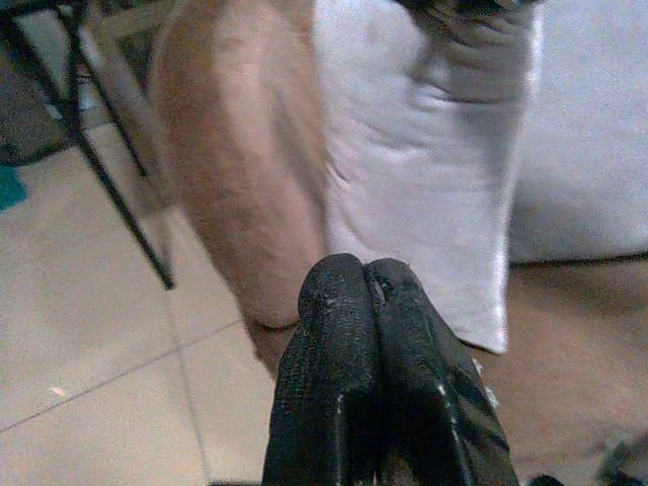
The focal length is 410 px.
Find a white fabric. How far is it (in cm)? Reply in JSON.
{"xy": [426, 93], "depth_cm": 33.7}
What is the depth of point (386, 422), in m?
0.061
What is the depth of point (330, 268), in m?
0.081
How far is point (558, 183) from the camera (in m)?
0.454
